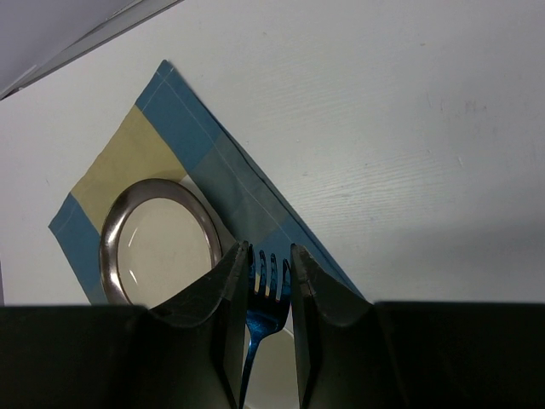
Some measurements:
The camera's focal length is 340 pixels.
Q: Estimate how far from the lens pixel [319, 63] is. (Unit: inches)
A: 14.4 in.
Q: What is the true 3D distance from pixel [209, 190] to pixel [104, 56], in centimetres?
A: 30.0 cm.
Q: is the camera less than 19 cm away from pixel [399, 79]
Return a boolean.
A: False
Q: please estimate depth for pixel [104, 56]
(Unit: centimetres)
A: 52.6 cm.
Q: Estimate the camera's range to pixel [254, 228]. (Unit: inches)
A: 15.8 in.
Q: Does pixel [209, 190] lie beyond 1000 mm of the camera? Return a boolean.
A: False
